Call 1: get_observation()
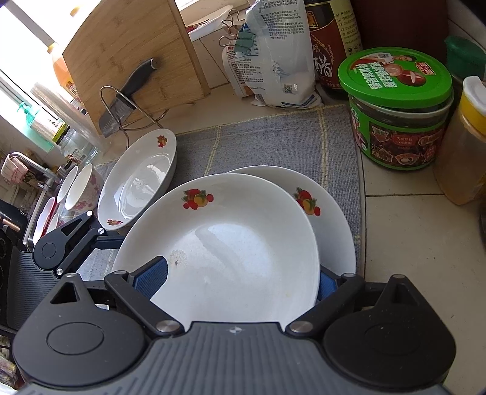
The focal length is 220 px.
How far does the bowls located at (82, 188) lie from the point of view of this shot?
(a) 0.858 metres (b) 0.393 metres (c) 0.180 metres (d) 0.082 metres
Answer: b
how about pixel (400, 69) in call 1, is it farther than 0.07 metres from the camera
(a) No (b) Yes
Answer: b
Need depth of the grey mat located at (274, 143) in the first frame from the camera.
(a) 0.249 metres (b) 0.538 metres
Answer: a
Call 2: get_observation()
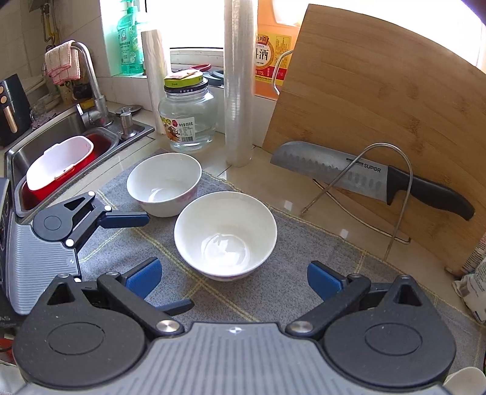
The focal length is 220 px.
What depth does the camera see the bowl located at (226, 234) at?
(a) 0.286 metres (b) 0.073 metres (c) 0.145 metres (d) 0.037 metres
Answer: a
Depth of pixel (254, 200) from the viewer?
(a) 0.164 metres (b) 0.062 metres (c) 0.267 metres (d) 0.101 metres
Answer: c
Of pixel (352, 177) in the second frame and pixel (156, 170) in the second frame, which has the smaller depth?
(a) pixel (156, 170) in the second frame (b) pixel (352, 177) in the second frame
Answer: b
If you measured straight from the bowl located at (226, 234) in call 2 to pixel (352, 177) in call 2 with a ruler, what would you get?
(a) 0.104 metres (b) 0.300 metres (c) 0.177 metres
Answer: c
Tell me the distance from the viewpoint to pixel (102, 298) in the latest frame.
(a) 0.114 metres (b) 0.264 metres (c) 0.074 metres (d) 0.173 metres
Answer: c
